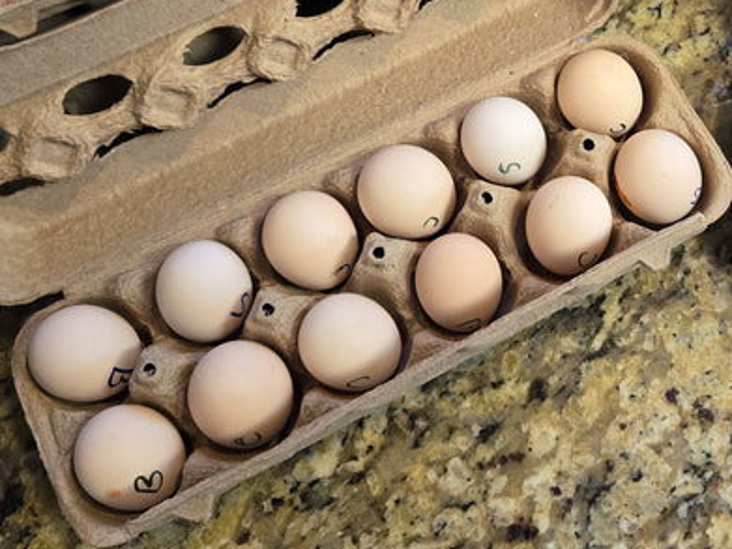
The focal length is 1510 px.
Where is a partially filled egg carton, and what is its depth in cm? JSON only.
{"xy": [373, 283], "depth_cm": 62.6}
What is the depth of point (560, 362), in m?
0.656
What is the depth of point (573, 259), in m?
0.627
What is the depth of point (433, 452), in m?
0.640
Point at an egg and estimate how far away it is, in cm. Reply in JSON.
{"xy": [83, 353], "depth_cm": 60.7}
